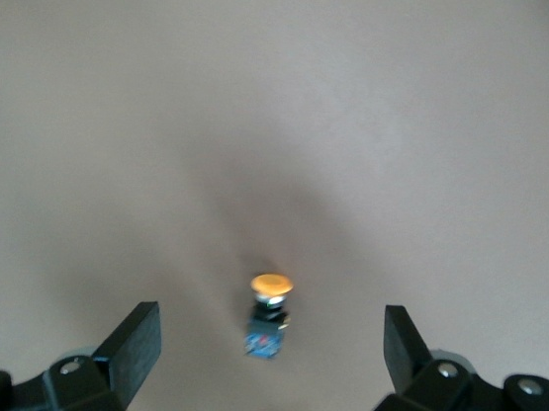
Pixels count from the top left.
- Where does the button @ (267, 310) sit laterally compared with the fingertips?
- left: 21 millimeters
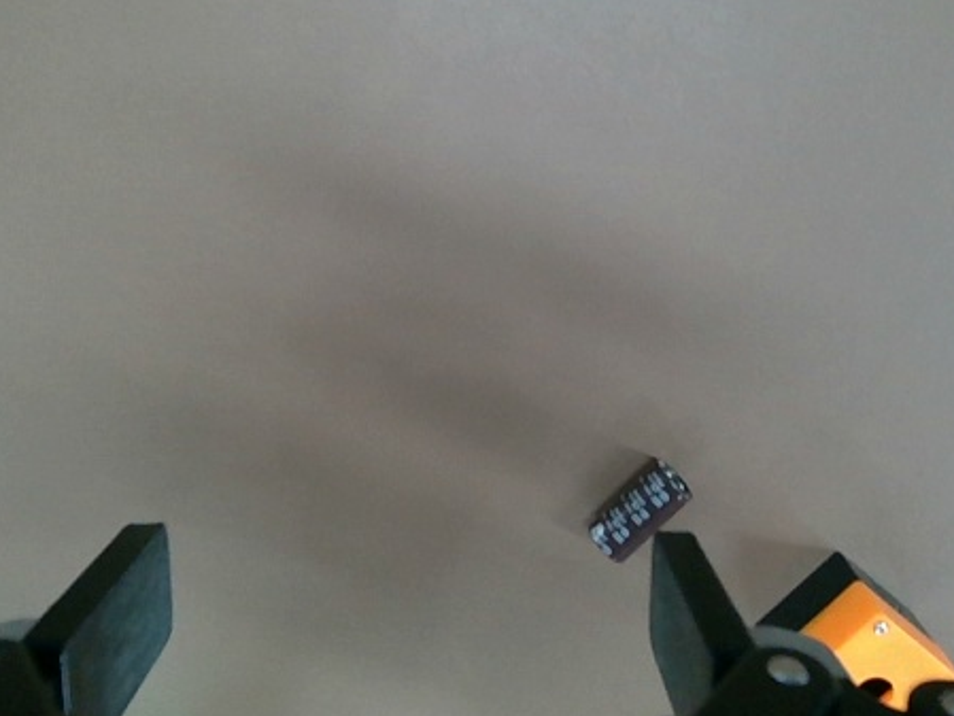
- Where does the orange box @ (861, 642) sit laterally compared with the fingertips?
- right: 232 millimeters
